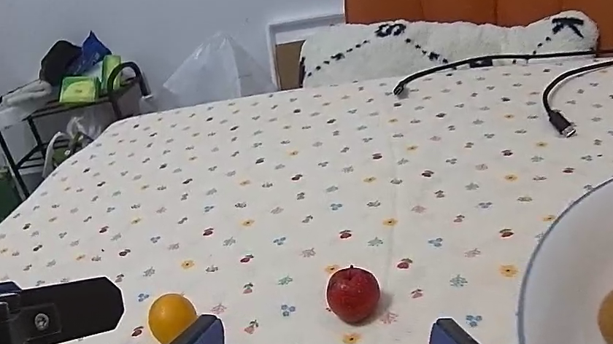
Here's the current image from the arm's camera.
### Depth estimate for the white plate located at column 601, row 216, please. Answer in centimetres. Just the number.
22

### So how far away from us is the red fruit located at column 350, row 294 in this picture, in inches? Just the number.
10

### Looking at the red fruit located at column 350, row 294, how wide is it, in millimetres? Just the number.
25

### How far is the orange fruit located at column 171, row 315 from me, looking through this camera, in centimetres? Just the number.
25

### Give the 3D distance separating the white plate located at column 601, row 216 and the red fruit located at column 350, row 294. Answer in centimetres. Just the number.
12

